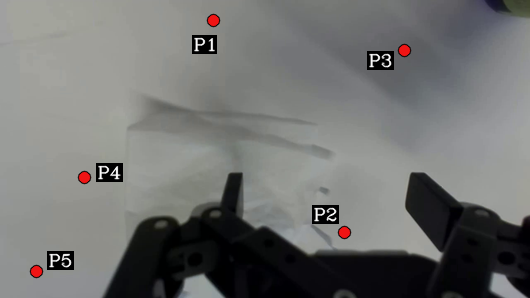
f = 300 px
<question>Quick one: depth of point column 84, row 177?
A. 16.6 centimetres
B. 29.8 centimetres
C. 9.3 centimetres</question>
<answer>A</answer>
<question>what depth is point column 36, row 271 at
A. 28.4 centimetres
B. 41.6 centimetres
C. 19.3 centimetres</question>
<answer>C</answer>
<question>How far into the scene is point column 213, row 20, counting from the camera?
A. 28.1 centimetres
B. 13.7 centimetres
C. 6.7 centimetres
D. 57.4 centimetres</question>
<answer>B</answer>
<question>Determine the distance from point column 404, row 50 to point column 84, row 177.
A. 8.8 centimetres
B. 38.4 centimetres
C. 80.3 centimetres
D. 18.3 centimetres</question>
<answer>D</answer>
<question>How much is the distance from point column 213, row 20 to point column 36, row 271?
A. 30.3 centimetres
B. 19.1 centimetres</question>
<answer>B</answer>
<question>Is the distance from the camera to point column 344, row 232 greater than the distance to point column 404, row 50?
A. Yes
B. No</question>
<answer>A</answer>
